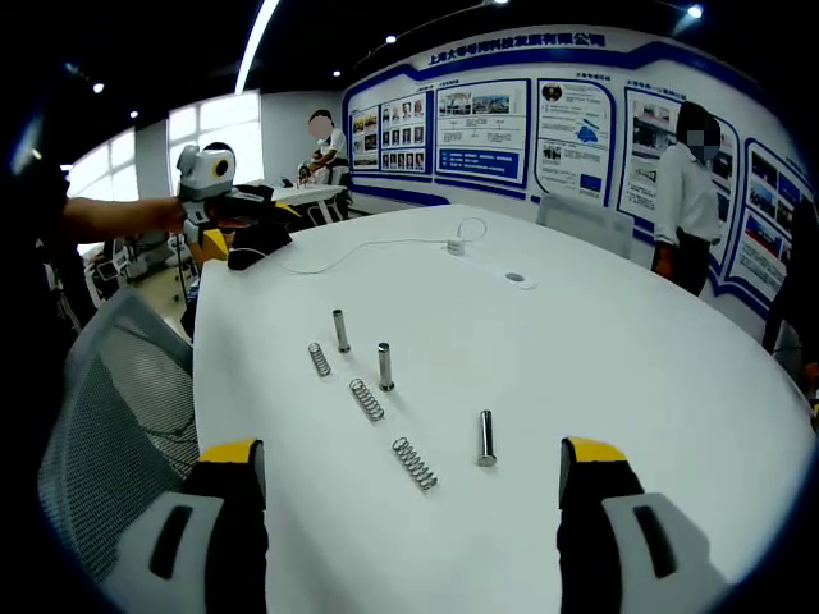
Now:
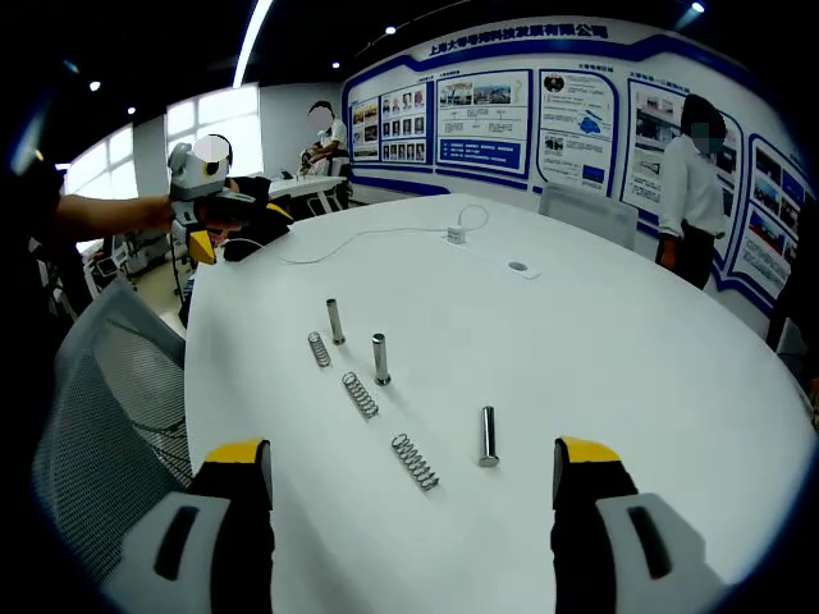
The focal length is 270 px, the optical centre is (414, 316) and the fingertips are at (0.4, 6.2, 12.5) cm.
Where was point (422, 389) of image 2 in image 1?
[423, 394]
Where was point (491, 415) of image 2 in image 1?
[489, 418]
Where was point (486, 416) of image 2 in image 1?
[484, 419]
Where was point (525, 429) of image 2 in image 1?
[524, 433]
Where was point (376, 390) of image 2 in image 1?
[381, 396]
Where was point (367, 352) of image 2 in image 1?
[373, 360]
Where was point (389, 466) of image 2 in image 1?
[390, 468]
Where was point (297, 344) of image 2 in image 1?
[299, 354]
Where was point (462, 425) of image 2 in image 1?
[461, 428]
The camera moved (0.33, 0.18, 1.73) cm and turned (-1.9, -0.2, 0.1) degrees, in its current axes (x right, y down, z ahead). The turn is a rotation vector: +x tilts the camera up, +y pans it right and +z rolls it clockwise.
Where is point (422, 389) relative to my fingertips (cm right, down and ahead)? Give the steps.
In image 1: (423, 394)
Lens distortion: small
With the camera's turn undone = (423, 394) rotated by (1.9, 0.2, -0.1) degrees = (424, 384)
Shift in y = 384 - 389 = -5 px, too small to triangulate
Depth by eye ≈ 26.4 cm
Right of the camera ≈ 0.9 cm
Down from the camera ≈ 7.4 cm
Offset = (right, down, depth) - fingertips = (0.9, 7.4, 26.4) - (0.4, 6.2, 12.5) = (0.5, 1.2, 13.9) cm
Between the fingers? no
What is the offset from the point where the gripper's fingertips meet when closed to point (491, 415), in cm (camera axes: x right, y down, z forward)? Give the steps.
In image 1: (489, 418)
Lens distortion: small
With the camera's turn undone = (489, 418) rotated by (1.9, 0.2, -0.1) degrees = (489, 408)
Shift in y = 408 - 415 = -7 px, too small to triangulate
Depth by eye ≈ 22.6 cm
Right of the camera ≈ 7.0 cm
Down from the camera ≈ 9.0 cm
Offset = (right, down, depth) - fingertips = (7.0, 9.0, 22.6) - (0.4, 6.2, 12.5) = (6.6, 2.8, 10.1) cm
Between the fingers? no
